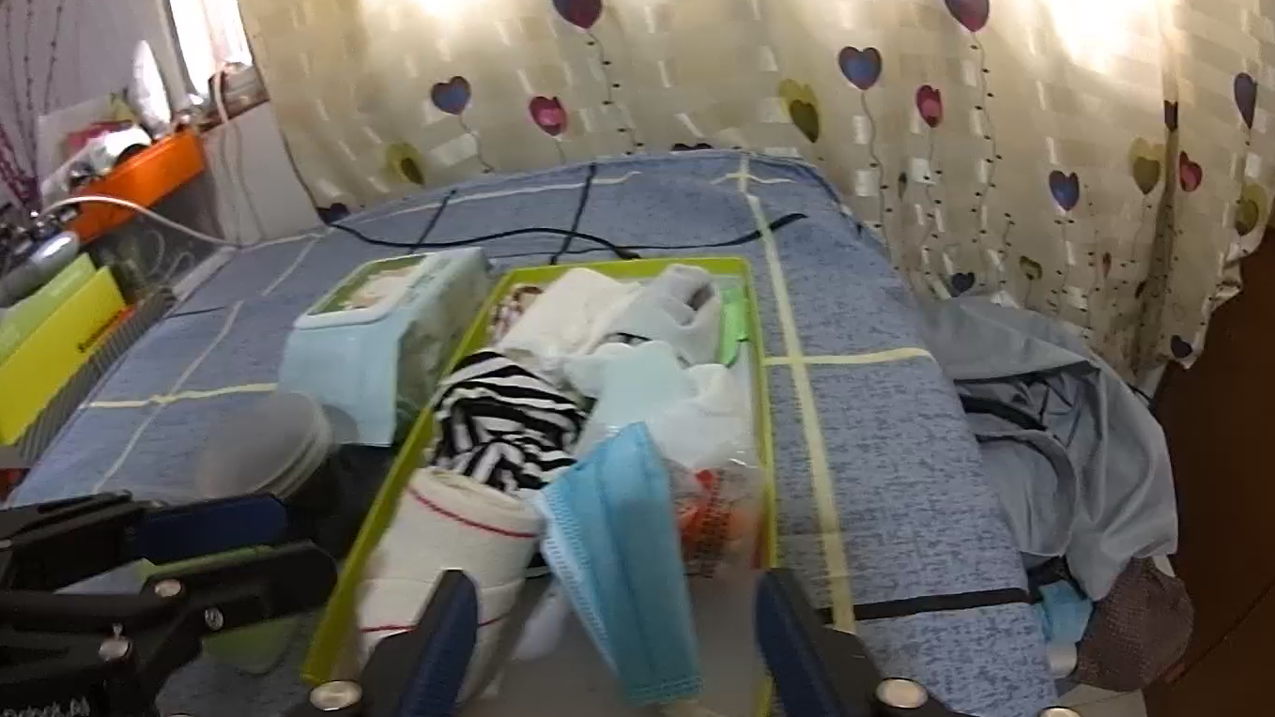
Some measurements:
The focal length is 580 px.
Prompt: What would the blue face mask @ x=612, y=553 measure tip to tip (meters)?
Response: It measures roughly 0.08 m.

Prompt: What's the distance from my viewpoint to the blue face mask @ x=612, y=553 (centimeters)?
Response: Its depth is about 17 cm.

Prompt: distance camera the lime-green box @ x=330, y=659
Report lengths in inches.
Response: I'd say 7 in.

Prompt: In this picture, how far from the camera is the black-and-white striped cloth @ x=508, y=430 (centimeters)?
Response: It's 23 cm away.

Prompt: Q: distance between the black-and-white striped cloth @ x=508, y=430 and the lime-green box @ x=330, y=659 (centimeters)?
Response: 11 cm or so.

